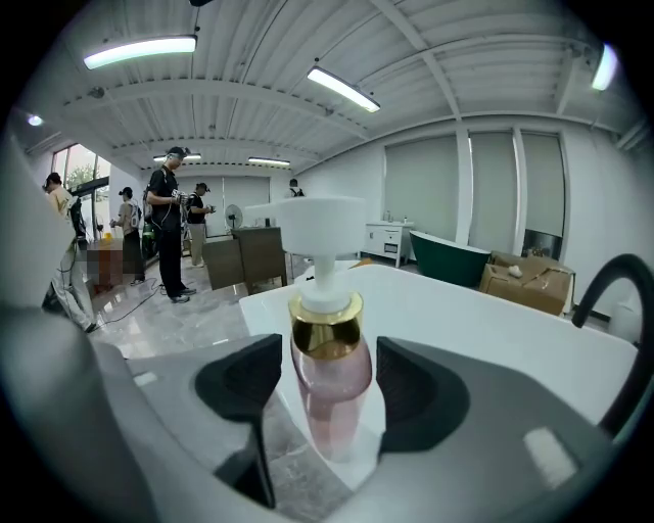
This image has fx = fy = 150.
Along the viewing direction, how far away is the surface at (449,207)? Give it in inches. Estimated at 90.6 in.
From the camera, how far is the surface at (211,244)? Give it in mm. I'd say 1221 mm.
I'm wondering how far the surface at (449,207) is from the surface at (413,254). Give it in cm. They're about 114.2 cm apart.
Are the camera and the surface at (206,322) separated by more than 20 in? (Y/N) Y
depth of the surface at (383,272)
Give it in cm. That's 78.5 cm.
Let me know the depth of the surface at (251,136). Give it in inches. About 113.9 in.
